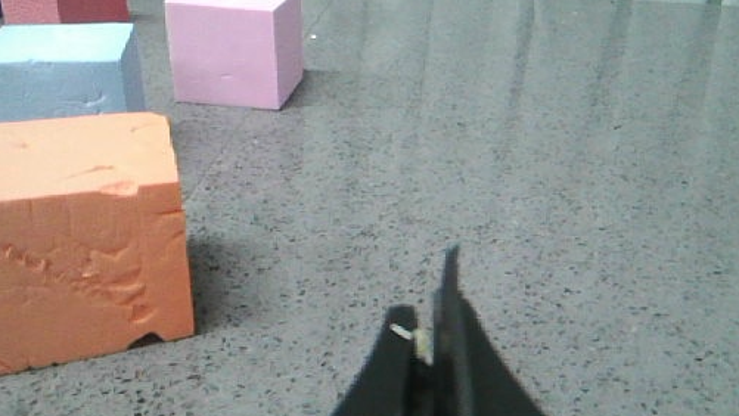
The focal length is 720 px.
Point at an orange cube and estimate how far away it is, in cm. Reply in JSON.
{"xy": [70, 236], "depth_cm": 21.5}
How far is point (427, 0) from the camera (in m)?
0.696
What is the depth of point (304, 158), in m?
0.372
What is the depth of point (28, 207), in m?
0.207
